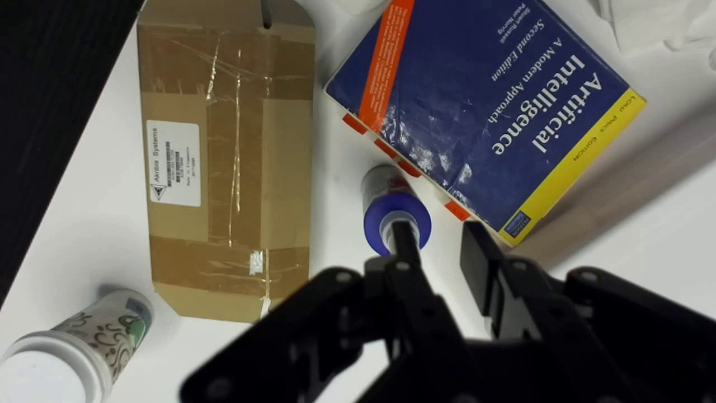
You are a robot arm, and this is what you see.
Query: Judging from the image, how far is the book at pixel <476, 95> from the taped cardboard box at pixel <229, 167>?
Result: About 0.233 metres, straight-line.
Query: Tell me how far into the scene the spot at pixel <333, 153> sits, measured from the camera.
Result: Depth: 0.417 metres.
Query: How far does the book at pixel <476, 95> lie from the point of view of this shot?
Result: That's 0.379 metres.
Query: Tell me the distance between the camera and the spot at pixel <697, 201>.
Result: 0.330 metres from the camera.
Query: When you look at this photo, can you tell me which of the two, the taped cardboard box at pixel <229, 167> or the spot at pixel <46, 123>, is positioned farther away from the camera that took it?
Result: That's the spot at pixel <46, 123>.
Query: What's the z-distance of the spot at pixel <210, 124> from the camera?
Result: 0.356 metres or so.
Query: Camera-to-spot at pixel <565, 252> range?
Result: Somewhere near 0.355 metres.
